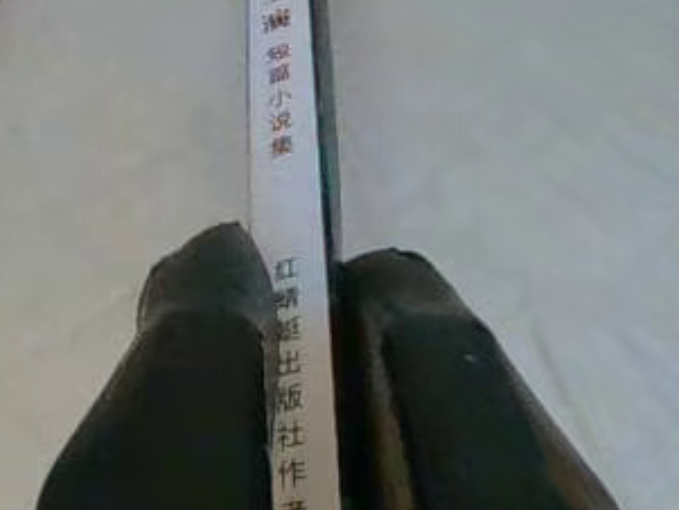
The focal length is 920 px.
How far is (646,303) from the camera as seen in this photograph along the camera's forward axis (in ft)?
1.493

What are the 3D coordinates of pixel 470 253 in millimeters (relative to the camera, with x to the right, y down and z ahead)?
(65, -1, 482)

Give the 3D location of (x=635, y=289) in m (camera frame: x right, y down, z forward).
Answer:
(0.140, 0.016, 0.462)

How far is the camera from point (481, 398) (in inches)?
2.77

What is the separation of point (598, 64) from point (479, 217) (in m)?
0.207

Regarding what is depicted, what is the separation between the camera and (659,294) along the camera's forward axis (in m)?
0.460

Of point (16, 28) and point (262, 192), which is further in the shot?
point (16, 28)

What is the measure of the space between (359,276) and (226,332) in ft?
0.065

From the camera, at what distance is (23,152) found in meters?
0.561

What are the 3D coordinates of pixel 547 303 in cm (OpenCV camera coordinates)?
(9.7, 2.3, 45.3)

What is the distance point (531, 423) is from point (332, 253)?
0.034 m

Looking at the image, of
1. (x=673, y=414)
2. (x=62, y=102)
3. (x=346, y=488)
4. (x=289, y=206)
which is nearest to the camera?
(x=346, y=488)

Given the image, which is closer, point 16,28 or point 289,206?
point 289,206

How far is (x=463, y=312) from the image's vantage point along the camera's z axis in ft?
0.269

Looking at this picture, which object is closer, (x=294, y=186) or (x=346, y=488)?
(x=346, y=488)

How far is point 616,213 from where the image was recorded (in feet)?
1.682

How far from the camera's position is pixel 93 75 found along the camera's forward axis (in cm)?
64.3

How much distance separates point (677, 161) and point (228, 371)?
527 mm

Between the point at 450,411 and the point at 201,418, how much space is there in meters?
0.018

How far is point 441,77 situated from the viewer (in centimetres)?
63.5

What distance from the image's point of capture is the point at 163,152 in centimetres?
56.1

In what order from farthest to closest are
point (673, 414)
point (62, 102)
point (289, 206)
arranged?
point (62, 102), point (673, 414), point (289, 206)
